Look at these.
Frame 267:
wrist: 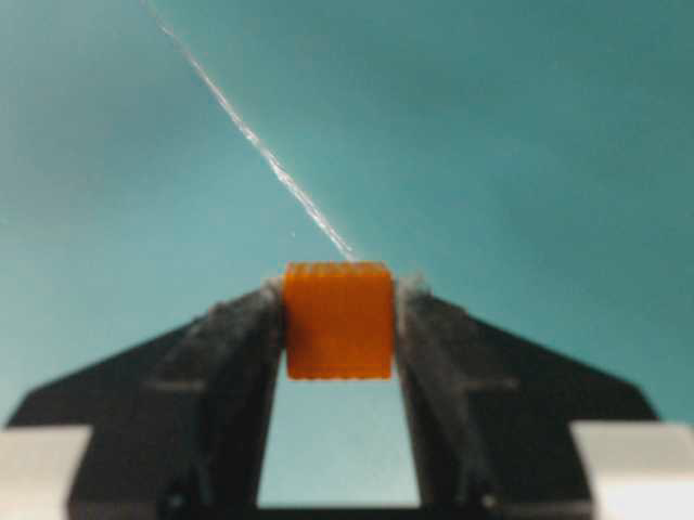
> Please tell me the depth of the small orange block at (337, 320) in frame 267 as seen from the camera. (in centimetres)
15.1
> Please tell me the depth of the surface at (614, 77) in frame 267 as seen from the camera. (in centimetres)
37.8
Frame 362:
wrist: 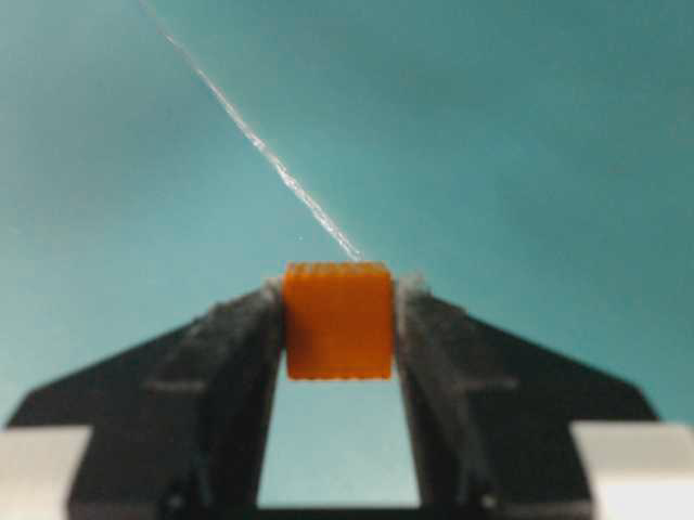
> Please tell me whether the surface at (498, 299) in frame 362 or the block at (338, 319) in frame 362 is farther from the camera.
surface at (498, 299) in frame 362
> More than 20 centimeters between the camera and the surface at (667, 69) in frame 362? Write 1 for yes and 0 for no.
1
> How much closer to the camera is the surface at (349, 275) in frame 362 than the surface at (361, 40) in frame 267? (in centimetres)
22.3
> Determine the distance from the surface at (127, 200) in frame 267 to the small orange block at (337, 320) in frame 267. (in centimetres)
23.8
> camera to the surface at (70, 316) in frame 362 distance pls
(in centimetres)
35.0
